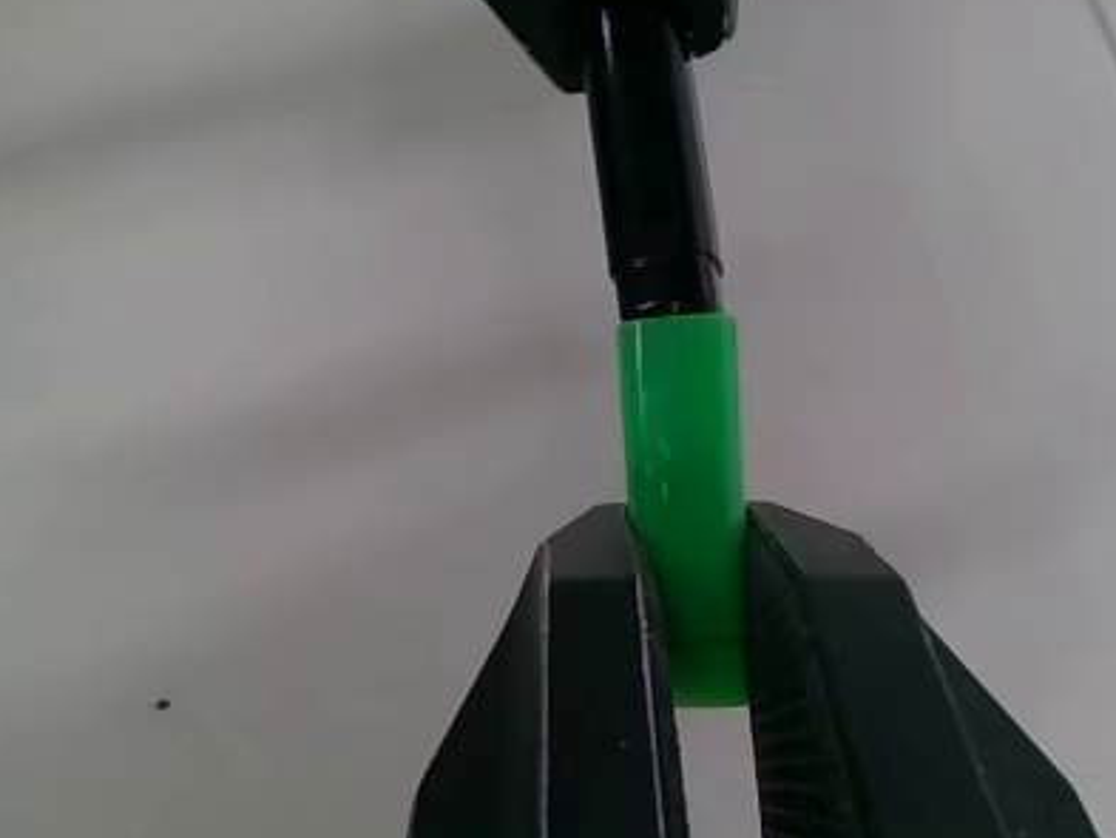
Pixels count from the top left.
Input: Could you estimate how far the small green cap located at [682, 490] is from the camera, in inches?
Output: 3.7in
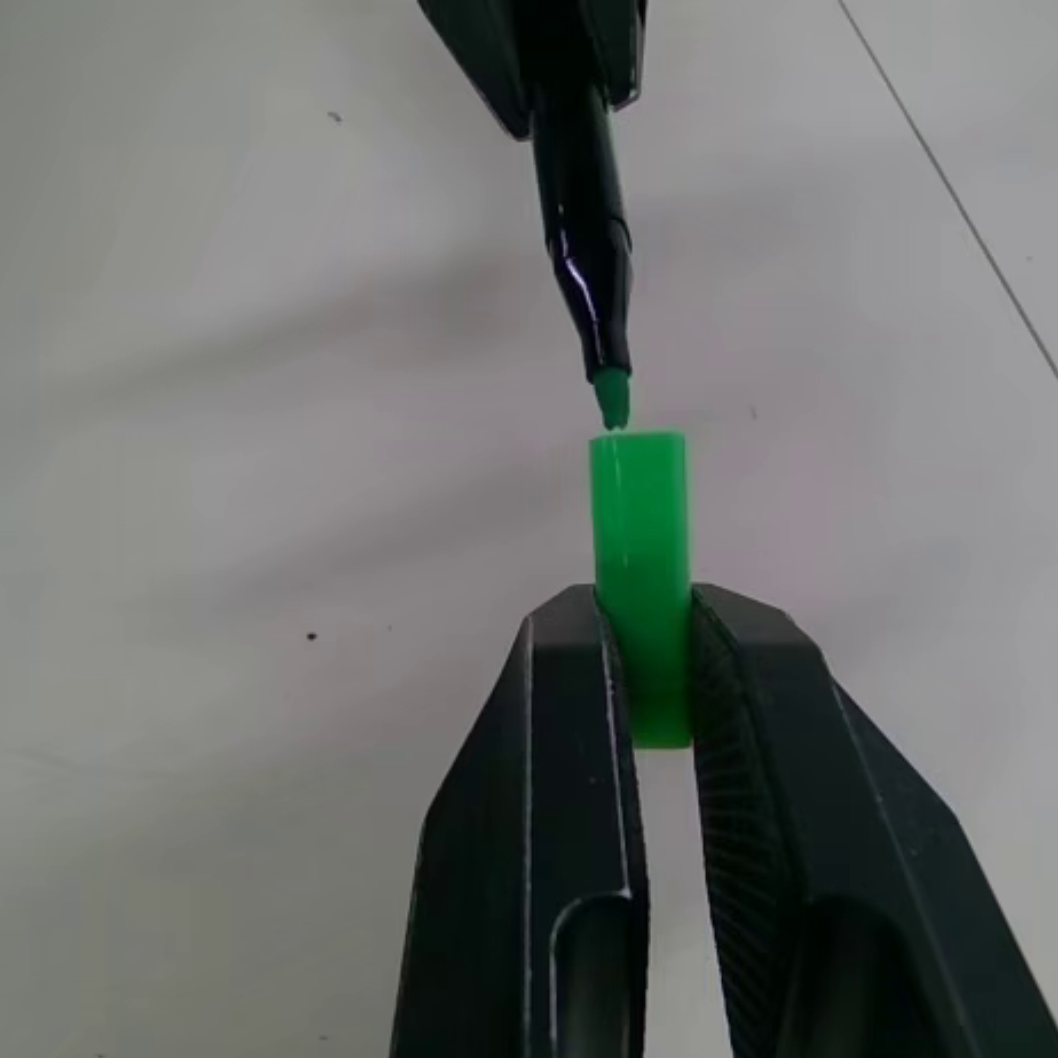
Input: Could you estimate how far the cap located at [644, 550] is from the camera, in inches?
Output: 3.7in
